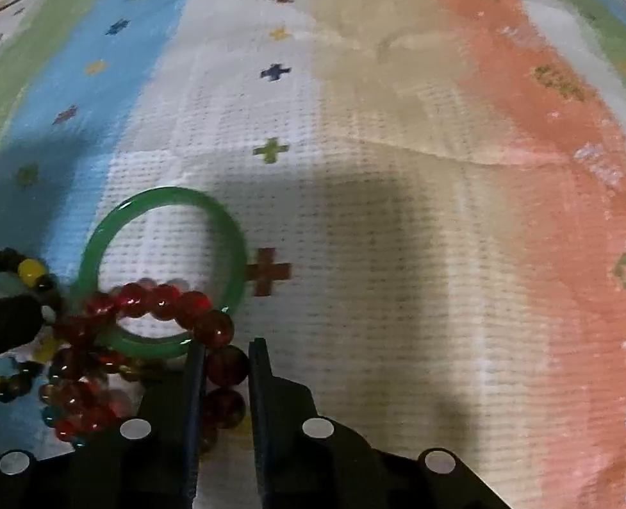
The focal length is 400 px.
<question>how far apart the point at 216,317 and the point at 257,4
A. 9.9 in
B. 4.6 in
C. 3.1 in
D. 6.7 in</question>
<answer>A. 9.9 in</answer>
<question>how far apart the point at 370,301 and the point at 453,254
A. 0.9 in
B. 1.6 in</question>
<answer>B. 1.6 in</answer>
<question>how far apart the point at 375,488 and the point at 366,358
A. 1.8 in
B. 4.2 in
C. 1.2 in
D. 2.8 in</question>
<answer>D. 2.8 in</answer>
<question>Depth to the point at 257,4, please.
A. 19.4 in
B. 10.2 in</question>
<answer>B. 10.2 in</answer>
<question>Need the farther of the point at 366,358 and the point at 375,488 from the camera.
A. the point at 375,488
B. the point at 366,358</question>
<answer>B. the point at 366,358</answer>
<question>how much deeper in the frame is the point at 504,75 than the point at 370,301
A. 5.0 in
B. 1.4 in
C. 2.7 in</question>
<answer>C. 2.7 in</answer>
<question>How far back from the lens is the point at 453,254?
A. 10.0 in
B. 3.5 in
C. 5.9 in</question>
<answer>C. 5.9 in</answer>
